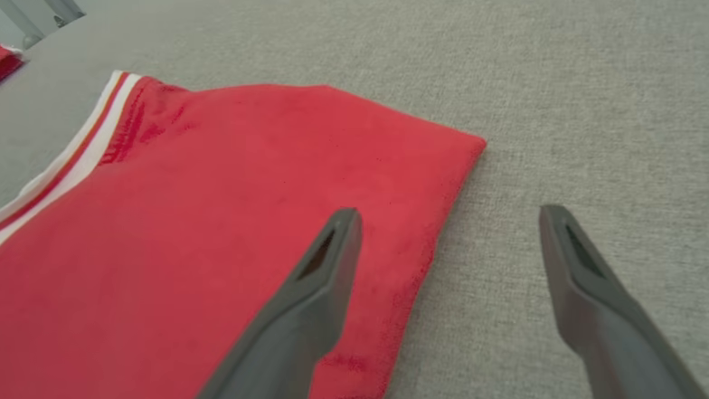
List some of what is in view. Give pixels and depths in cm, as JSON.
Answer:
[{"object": "garment", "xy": [171, 241], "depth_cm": 17.1}]

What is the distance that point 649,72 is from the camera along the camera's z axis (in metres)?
0.172

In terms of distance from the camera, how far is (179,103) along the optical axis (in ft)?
0.823

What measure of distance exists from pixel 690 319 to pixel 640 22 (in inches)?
6.06

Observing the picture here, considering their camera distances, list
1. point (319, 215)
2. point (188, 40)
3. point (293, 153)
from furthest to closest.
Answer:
point (188, 40)
point (293, 153)
point (319, 215)

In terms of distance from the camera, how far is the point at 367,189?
0.525 ft

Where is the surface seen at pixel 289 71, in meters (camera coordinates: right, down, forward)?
(-0.038, -0.078, 0.277)

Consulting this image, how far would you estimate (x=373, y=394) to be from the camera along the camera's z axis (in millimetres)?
127

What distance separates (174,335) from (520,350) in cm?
10.6

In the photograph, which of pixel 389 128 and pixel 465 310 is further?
pixel 389 128

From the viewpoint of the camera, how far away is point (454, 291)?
0.149 metres

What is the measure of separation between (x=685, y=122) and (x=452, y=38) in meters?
0.129

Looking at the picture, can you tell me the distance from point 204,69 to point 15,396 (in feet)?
0.706

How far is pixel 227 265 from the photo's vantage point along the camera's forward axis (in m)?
0.157

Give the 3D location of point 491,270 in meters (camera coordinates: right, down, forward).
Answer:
(0.046, 0.024, 0.147)

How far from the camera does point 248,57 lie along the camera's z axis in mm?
311

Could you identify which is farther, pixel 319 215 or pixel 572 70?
pixel 572 70

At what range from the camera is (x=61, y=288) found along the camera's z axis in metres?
0.183
